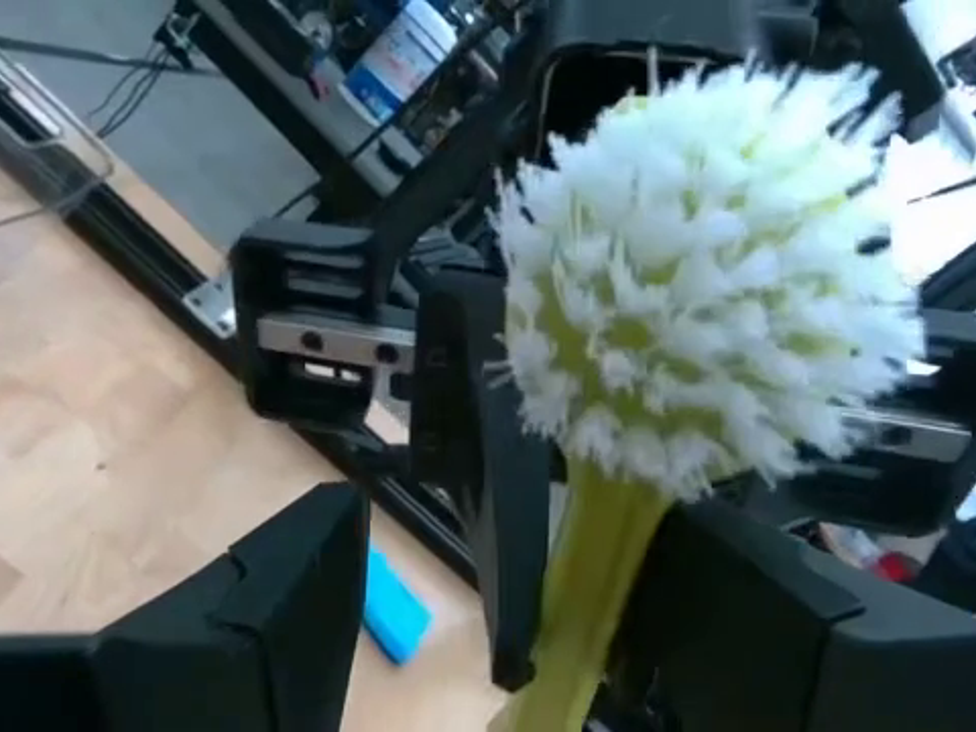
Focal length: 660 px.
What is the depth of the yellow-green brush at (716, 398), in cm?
6.1
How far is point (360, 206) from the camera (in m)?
0.923
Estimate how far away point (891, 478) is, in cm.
16.7
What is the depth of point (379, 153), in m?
1.014
